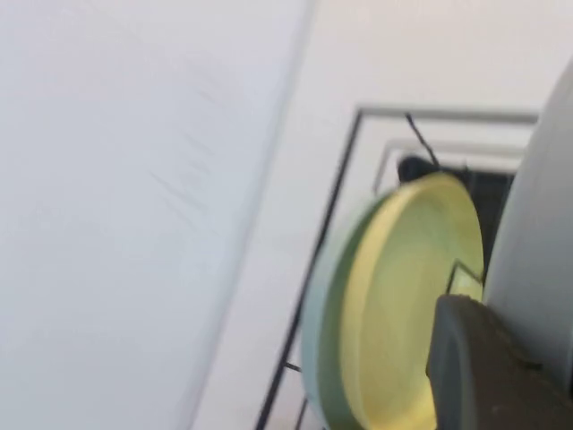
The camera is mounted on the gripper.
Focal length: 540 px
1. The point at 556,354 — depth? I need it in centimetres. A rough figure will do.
Approx. 9 centimetres
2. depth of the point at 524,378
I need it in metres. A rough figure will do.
Approx. 0.08 metres
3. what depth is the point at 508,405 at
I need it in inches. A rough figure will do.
Approx. 3 inches
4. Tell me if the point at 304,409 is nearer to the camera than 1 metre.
Yes
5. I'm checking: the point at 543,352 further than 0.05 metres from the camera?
Yes
